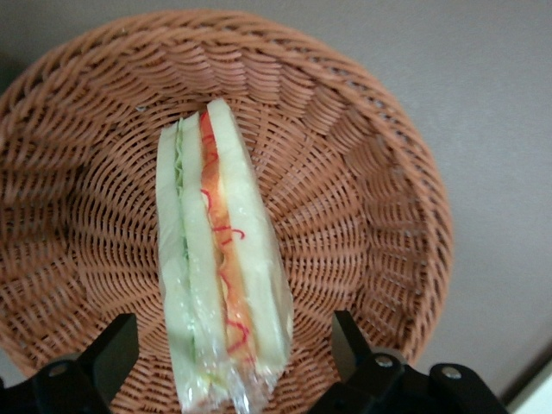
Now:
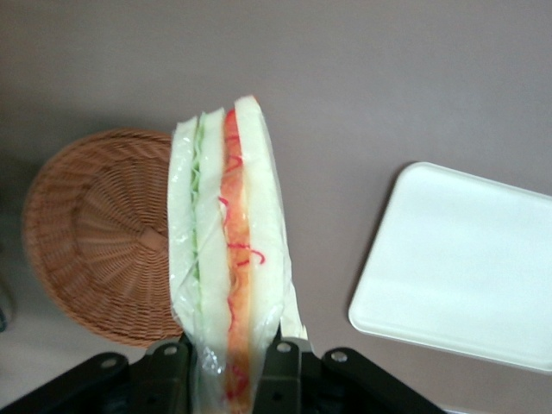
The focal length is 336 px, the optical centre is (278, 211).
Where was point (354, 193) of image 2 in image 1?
out of view
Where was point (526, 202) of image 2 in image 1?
out of view
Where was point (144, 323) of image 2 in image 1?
[162, 399]
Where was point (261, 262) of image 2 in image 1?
moved
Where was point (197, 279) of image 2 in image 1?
moved
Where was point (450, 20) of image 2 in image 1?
out of view
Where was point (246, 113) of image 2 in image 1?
moved
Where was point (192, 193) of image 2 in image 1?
moved
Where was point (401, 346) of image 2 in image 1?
out of view
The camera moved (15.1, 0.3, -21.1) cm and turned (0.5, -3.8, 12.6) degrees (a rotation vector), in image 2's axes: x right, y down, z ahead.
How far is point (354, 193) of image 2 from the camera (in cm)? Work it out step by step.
In image 1: out of view, so can't triangulate
Depth by eye ≈ 45.7 cm
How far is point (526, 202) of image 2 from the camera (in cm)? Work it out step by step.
In image 1: out of view, so can't triangulate
Depth by eye ≈ 46.2 cm
